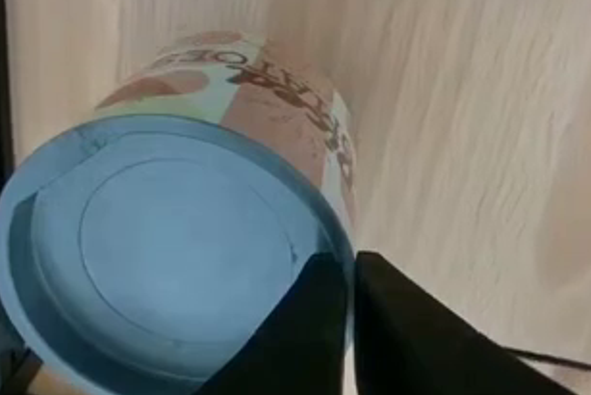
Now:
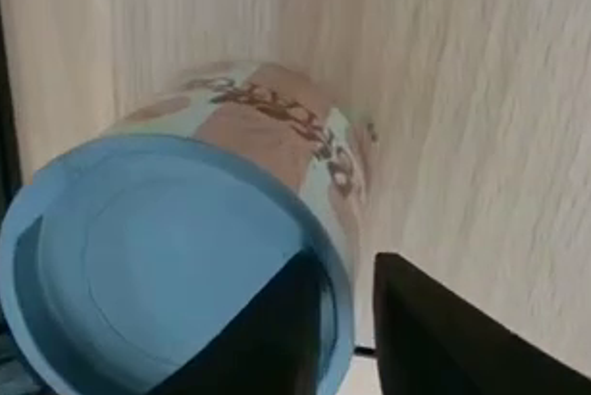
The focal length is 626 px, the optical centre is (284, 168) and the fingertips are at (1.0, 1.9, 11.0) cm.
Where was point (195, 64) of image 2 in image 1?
[197, 32]
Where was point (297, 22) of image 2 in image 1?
[286, 14]
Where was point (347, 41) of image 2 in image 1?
[329, 35]
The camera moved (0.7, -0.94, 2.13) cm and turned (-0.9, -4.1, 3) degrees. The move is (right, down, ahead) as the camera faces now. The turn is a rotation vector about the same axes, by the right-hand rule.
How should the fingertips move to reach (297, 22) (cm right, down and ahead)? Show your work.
In image 1: (286, 14)
Lens distortion: small
With the camera's turn undone = (286, 14) rotated by (0.9, 4.1, -3) degrees = (323, 2)
Parallax in x = 323 − 297 = 26 px
Pixels from centre = 323 − 284 = 39 px
Depth = (focal length × move right − pixels from centre × move ahead) / parallax = (626 × 0.7 − 39 × 2.13) / 26 = (438.2 − 83.07) / 26 = 355.13 / 26 = 13.7 cm
Right of the camera = (x − centre x) × depth / focal length = (297 − 284) × 13.7 / 626 = 0.3 cm
Down from the camera = (y − centre y) × depth / focal length = (22 − 168) × 13.7 / 626 = -3.2 cm
From the fingertips = (right, down, depth) − fingertips = (0.3, -3.2, 13.7) − (1.0, 1.9, 11.0) = (-0.7, -5.1, 2.7) cm
If I closed now, would that point be between the fingertips? no
